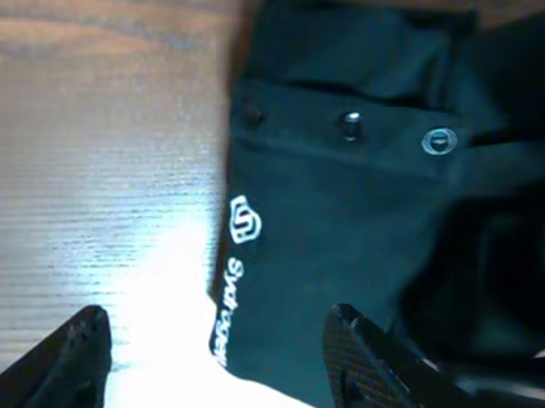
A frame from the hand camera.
(1) How much left-right adjustment before the fingers are lined up with the fabric seen at <433, 170>? I need it in centimeters.
Solution: 9.8 to the right
(2) How much more must the gripper move forward for its fingers to be level with the fabric seen at <433, 170>? I need it in centimeters.
Solution: 10.4
